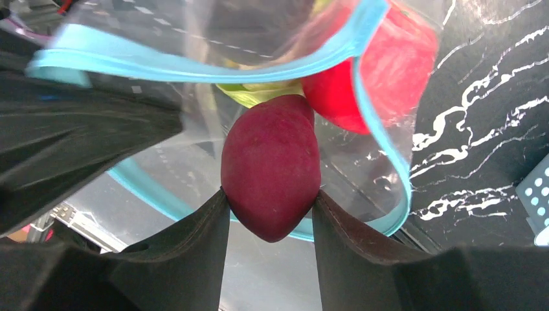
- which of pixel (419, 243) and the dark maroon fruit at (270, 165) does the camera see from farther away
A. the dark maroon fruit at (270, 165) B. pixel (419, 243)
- B
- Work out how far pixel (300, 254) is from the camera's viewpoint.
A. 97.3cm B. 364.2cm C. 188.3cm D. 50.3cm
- D
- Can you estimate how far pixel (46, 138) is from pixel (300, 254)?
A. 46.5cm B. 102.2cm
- A
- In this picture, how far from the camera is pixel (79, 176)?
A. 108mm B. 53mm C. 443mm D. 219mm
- A
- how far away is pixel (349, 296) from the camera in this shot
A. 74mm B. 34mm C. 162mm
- A
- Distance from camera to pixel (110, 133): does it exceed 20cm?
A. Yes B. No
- B
